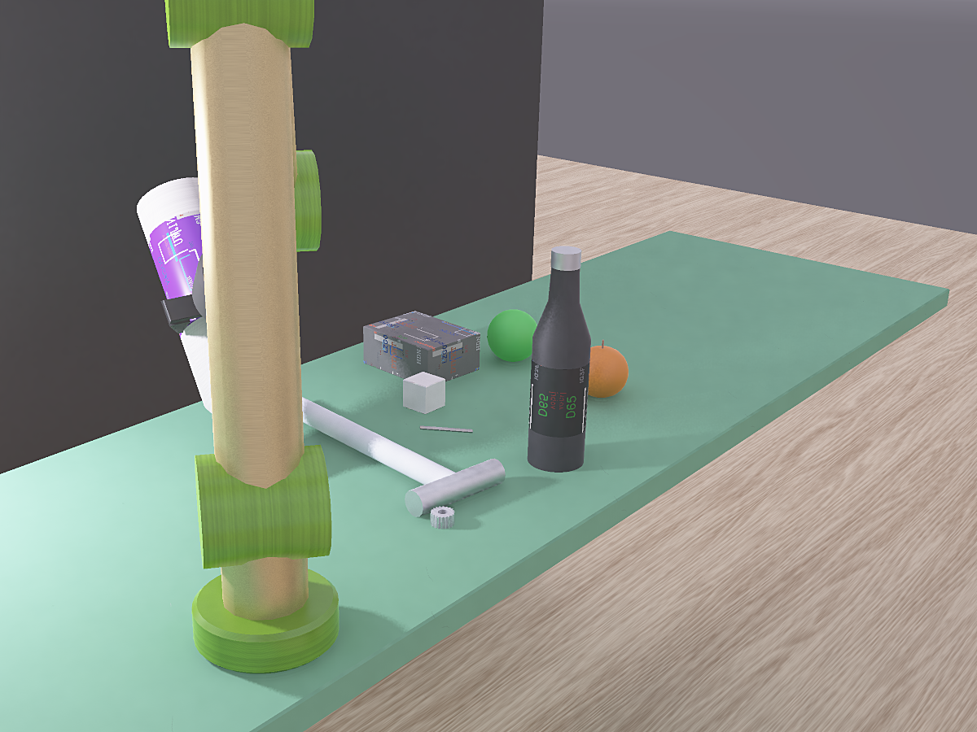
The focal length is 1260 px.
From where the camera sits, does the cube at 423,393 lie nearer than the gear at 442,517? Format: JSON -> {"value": false}
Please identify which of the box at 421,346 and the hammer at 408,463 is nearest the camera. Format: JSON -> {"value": "hammer"}
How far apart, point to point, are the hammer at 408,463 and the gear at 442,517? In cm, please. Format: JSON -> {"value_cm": 11}
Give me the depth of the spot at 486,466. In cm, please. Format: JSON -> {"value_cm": 126}
